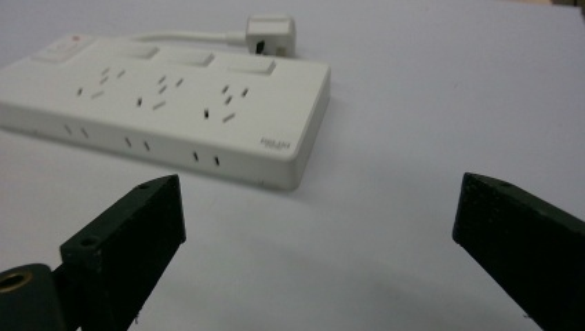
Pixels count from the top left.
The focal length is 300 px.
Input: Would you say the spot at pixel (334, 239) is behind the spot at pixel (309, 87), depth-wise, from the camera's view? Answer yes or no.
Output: No.
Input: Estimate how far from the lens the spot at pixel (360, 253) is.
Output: About 132 millimeters.
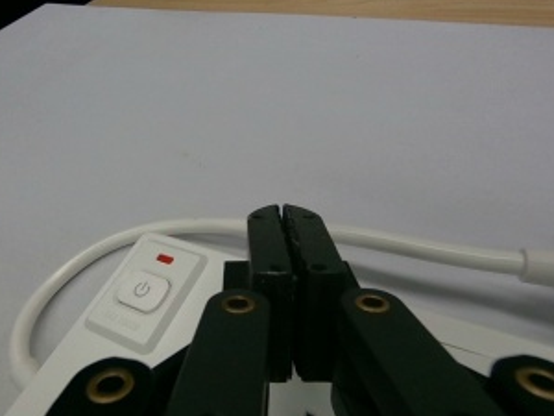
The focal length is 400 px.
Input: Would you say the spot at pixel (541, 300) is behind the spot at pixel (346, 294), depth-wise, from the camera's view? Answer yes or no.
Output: Yes.
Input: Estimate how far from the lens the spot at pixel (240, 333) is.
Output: About 61 millimeters.
